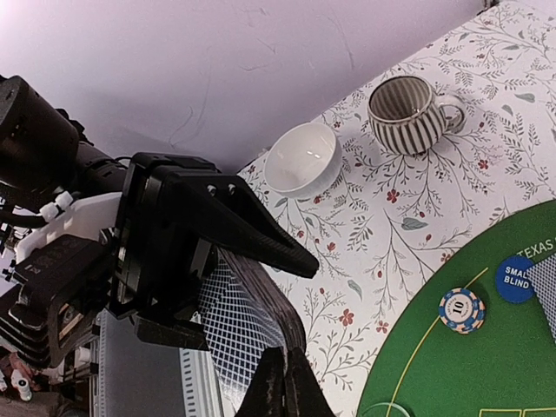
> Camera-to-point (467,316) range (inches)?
9.0
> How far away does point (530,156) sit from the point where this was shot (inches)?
10.3
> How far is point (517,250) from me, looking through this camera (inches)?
9.3
